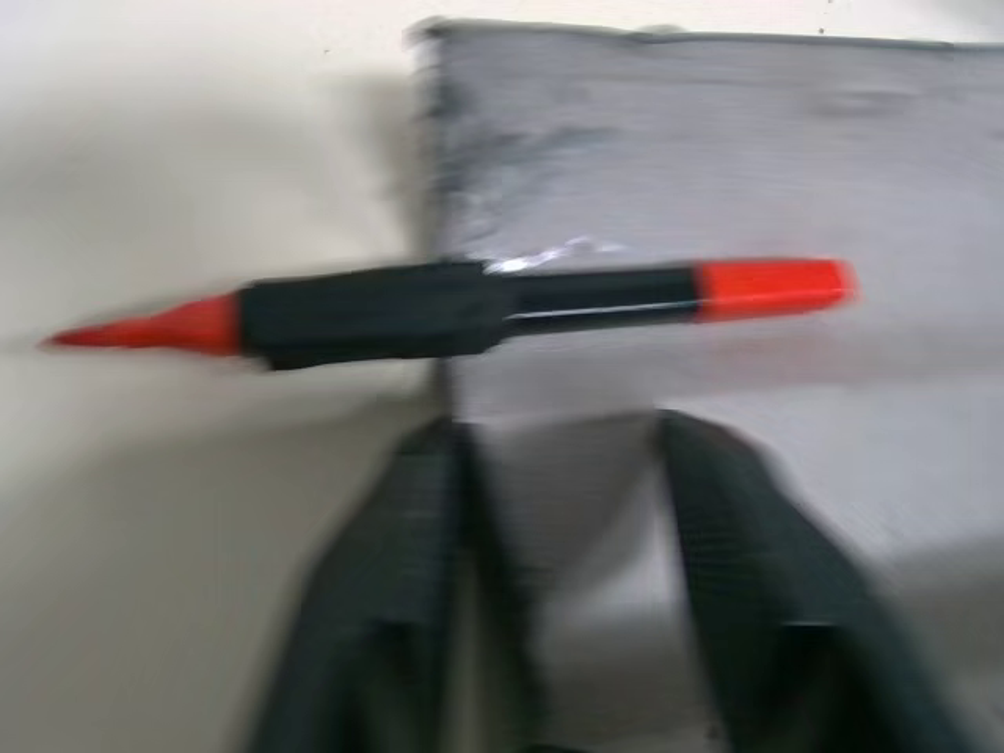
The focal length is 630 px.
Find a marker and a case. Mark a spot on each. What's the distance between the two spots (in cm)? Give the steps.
Marker: pixel (469, 306), depth ≈ 10.4 cm
Case: pixel (706, 174), depth ≈ 12.3 cm
Gap in the image plane ≈ 5.4 cm
Depth gap = 12.3 − 10.4 = 1.9 cm
Straight-line distance = √(gap in the image plane² + depth gap²) = √(5.4² + 1.9²) = 5.7 cm
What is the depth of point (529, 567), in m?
0.092
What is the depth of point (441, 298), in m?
0.105
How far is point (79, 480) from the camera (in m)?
0.099
